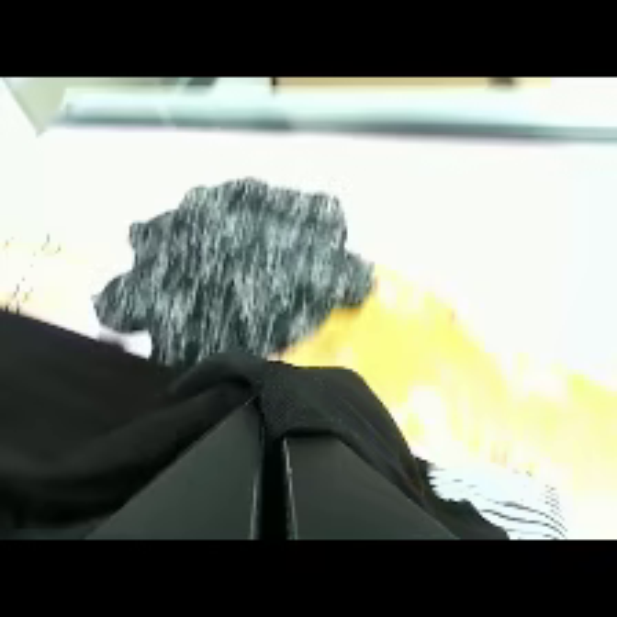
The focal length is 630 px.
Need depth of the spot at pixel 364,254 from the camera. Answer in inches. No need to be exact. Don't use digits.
thirty-four inches
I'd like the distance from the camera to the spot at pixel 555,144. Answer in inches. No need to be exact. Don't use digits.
thirty-six inches
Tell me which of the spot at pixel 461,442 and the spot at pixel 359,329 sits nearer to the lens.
the spot at pixel 461,442
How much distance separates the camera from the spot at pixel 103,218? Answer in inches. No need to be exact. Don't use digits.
forty-two inches
